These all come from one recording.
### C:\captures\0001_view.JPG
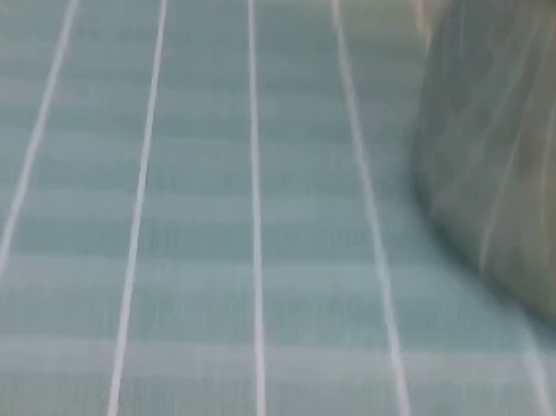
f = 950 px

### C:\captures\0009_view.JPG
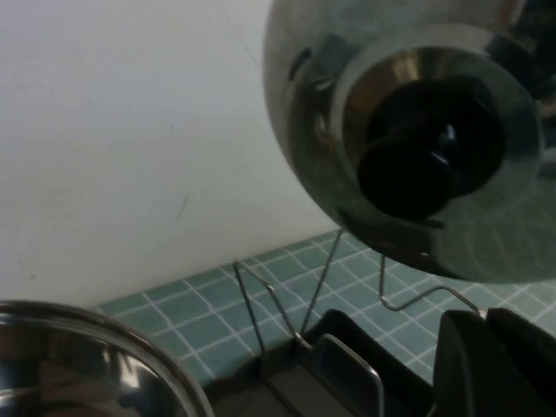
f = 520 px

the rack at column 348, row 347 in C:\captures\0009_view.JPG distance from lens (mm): 533
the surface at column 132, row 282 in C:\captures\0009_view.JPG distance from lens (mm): 558
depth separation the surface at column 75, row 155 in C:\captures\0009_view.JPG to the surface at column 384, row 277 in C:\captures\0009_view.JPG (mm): 246
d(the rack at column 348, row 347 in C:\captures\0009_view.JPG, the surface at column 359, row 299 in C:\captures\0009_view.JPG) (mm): 118
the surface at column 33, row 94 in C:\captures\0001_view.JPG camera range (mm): 475
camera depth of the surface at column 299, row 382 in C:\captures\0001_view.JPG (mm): 340
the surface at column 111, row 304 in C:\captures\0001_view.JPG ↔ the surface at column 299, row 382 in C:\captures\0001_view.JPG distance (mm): 79
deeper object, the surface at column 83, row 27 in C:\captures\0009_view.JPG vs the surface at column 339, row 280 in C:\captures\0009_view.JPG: surface at column 339, row 280 in C:\captures\0009_view.JPG
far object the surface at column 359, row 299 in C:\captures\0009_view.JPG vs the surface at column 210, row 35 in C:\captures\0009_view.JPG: surface at column 359, row 299 in C:\captures\0009_view.JPG
